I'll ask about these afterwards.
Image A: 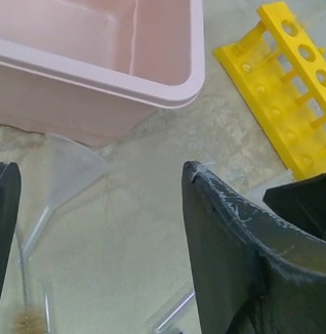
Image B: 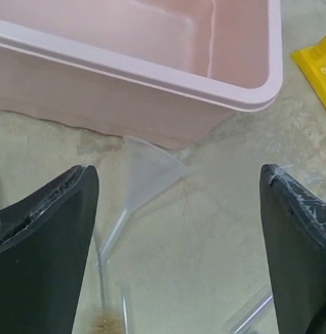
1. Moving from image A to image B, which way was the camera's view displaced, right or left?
Left.
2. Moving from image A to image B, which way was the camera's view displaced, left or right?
Left.
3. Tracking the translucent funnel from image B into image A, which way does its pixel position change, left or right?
Left.
